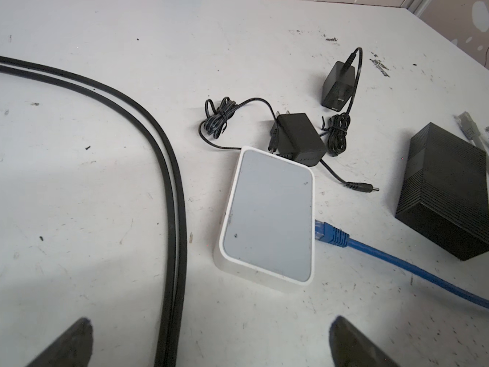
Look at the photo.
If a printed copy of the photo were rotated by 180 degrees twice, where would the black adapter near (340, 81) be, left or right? right
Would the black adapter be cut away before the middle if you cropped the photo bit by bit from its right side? yes
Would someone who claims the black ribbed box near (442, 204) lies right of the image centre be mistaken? no
